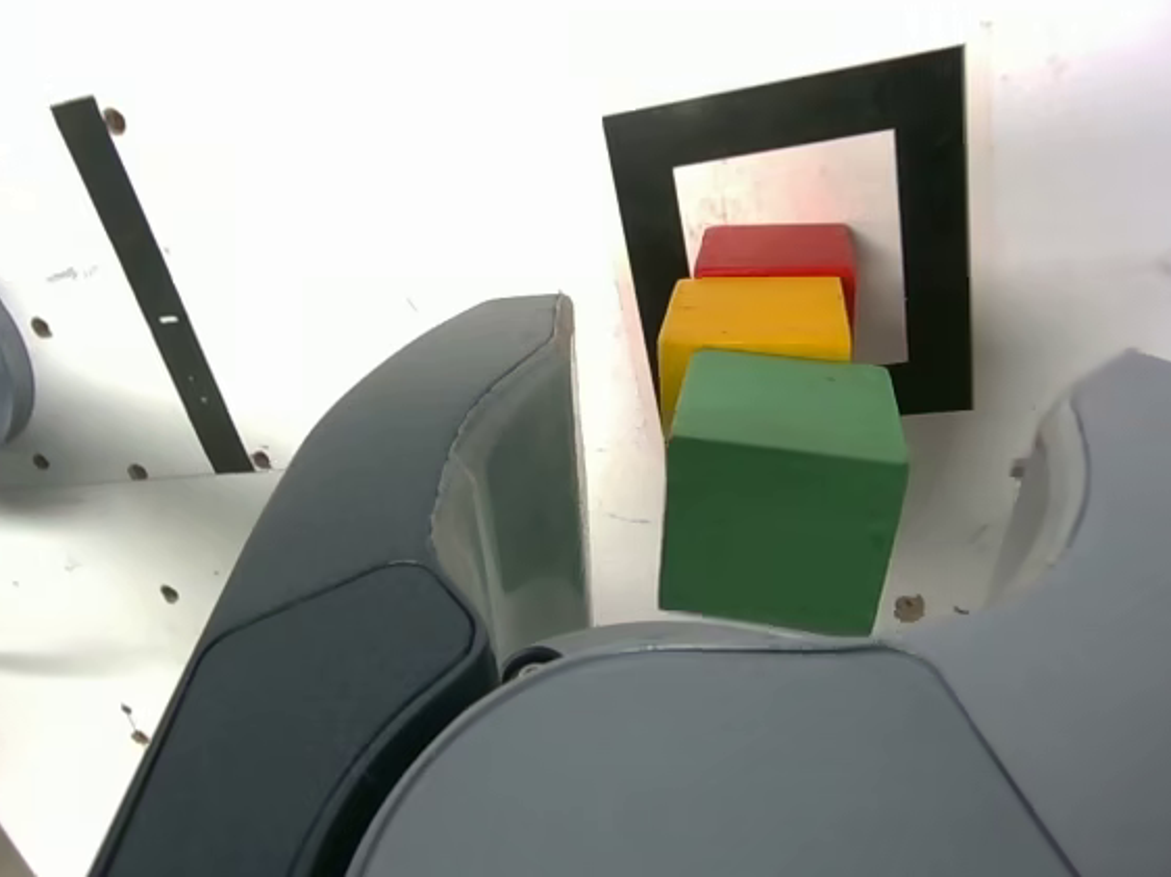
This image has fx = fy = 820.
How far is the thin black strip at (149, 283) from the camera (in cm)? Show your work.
Actual size ≈ 15.0 cm
Edge pixels: (70, 100), (232, 472)
Apparent size = √((232 - 70)² + (472 - 100)²) = 406 px
Depth = focal length × actual size / apparent size = 820 × 15.0 / 406 = 30.3 cm
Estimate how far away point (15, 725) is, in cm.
45.9
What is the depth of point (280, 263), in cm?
28.6
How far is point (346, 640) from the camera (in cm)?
6.9
